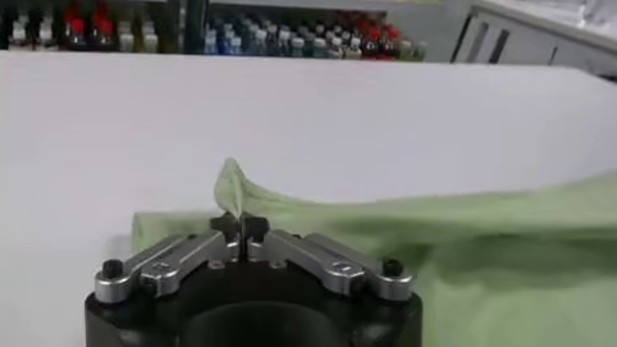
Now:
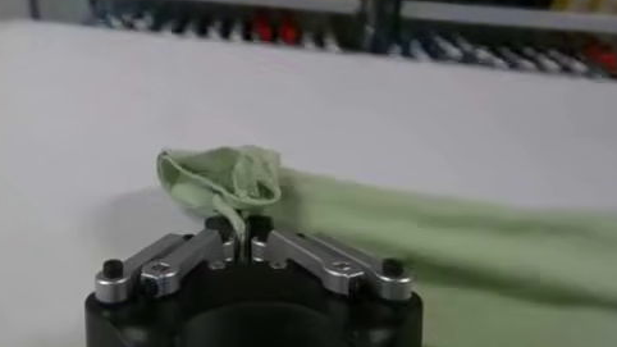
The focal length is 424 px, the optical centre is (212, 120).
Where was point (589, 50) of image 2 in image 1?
[361, 25]
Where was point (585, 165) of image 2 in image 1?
[356, 147]
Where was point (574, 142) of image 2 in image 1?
[347, 125]
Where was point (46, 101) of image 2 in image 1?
out of view
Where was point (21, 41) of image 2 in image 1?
out of view
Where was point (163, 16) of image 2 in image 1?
out of view
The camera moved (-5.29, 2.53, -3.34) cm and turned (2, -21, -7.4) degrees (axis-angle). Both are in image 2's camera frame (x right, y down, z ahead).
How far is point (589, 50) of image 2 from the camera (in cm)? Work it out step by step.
Same point in image 1: (361, 25)
Lens distortion: small
With the camera's turn undone = (361, 25) rotated by (-2, 21, 7.4) degrees = (584, 56)
Shift in y = 56 - 50 = 6 px, too small to triangulate
Depth ≈ 128.1 cm
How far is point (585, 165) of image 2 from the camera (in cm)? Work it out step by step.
Same point in image 1: (356, 147)
Lens distortion: small
With the camera's turn undone = (356, 147) rotated by (-2, 21, 7.4) degrees = (558, 204)
Shift in y = 204 - 165 = 39 px
Pixels from centre = 204 - 120 = 84 px
Depth = (focal length × move down - pixels from centre × move ahead) / shift = (424 × 2.53 - 84 × (-3.34)) / 39 = (1072.72 - (-280.56)) / 39 = 1353.28 / 39 = 34.7 cm
